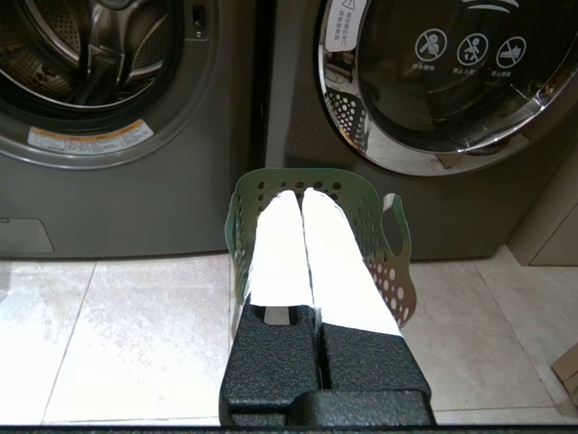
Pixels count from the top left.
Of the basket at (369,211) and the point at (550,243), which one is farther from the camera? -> the point at (550,243)
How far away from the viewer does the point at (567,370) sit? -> 0.857 m
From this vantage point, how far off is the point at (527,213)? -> 1.039 m
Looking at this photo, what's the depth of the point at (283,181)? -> 0.815 m
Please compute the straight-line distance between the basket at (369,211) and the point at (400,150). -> 0.141 m
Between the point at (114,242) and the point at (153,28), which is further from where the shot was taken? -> the point at (153,28)
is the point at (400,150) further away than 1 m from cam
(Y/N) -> N
